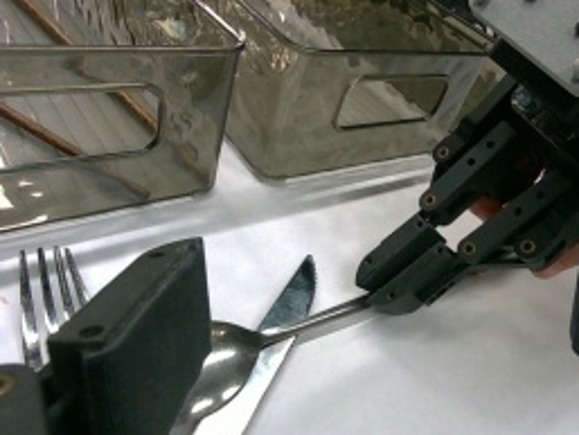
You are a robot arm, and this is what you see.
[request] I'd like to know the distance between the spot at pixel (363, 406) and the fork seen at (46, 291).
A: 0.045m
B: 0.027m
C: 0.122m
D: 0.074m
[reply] C: 0.122m
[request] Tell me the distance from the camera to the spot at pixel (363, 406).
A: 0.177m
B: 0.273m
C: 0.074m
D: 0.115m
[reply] A: 0.177m
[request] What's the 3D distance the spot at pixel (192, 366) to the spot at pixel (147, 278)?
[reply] 0.020m.
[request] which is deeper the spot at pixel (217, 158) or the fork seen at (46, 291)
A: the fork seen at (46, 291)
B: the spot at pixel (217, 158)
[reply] B: the spot at pixel (217, 158)
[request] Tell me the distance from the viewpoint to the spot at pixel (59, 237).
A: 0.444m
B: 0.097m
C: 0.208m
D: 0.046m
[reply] C: 0.208m
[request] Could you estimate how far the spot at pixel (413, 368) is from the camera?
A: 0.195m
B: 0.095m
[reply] A: 0.195m
